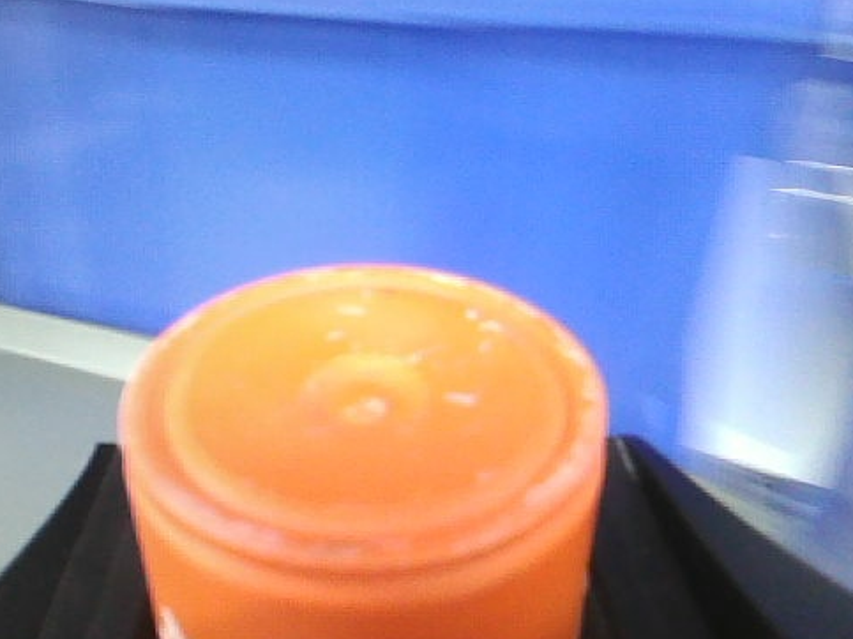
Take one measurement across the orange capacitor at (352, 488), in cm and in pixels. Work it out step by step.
Physical size ≈ 4.3 cm
Opposite edges: (128, 488), (601, 488)
Apparent size = 601 - 128 = 473 px
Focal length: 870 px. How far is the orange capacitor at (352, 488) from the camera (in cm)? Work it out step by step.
Distance from the camera = focal length · physical size / apparent size = 870 · 4.3 / 473 = 7.9 cm
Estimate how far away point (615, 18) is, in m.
0.24
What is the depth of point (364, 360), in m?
0.08
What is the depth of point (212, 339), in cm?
8.8
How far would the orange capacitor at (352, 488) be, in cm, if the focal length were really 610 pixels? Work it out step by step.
Distance from the camera = focal length · physical size / apparent size = 610 · 4.3 / 473 = 5.5 cm
